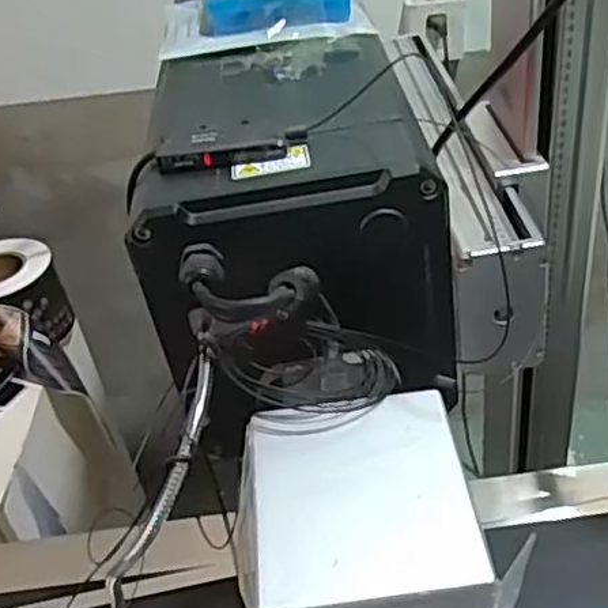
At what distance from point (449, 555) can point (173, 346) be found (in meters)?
0.211

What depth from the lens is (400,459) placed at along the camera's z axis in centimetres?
35.8

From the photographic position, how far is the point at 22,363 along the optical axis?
3.399ft

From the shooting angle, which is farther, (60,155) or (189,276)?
(60,155)

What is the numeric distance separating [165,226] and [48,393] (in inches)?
27.57

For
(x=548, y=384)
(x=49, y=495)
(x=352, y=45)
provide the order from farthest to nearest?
(x=49, y=495) > (x=548, y=384) > (x=352, y=45)

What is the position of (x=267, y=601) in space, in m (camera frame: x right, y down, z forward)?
(-0.014, 0.118, 0.308)

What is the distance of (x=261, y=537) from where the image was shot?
33.0 centimetres

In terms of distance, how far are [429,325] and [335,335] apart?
0.195 feet

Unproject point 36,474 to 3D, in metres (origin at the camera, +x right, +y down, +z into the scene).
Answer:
(-0.331, 0.211, 0.984)

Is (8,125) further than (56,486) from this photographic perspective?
Yes

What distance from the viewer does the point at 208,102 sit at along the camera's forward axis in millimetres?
510

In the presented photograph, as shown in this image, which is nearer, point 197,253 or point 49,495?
point 197,253

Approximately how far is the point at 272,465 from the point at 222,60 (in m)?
0.335

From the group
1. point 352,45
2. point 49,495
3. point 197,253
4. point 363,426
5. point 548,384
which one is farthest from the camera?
point 49,495

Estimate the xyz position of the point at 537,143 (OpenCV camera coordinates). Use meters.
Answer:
(0.199, -0.136, 0.661)

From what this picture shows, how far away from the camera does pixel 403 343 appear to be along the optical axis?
46.0 cm

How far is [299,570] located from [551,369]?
553 mm

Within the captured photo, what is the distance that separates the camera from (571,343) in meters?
0.793

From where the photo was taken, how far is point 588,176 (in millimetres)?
683

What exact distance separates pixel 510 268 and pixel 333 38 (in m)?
0.219

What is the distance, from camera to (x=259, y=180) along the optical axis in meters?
0.432

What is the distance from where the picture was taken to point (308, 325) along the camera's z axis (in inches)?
17.65
